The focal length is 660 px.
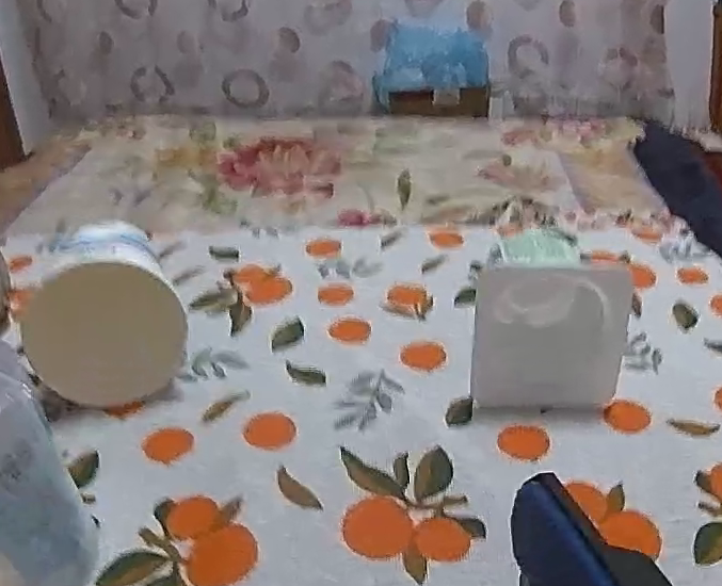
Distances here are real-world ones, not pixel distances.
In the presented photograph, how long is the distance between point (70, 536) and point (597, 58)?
2160 millimetres

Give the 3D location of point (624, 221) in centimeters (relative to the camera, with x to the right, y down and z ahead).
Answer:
(43.0, -11.4, 99.9)

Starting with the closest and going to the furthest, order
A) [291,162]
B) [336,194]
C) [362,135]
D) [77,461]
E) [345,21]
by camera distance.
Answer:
[77,461], [336,194], [291,162], [362,135], [345,21]

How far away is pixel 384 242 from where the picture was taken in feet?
1.291

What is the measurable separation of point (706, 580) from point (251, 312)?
0.248 meters

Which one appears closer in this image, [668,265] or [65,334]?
[65,334]

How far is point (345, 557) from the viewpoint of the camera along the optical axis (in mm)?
206

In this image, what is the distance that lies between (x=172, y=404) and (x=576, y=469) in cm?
17.1

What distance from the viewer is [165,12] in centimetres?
201.2

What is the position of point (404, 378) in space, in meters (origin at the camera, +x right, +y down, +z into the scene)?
(0.019, 0.037, 0.285)

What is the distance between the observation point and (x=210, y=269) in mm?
376

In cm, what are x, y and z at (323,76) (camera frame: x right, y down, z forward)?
(-11.0, -72.5, 211.7)

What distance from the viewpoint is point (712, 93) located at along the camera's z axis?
6.570 ft

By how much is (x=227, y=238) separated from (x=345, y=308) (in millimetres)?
114

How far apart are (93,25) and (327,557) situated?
2290mm

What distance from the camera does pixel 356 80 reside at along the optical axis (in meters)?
2.119

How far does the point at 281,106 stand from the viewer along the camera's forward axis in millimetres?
2177

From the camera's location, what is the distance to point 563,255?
0.276 metres

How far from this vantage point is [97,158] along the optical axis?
129.3 centimetres

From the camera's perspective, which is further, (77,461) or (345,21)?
(345,21)

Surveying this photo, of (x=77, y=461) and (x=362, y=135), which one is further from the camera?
(x=362, y=135)

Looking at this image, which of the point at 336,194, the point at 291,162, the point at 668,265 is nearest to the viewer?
the point at 668,265

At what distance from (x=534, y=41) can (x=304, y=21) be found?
75.6cm
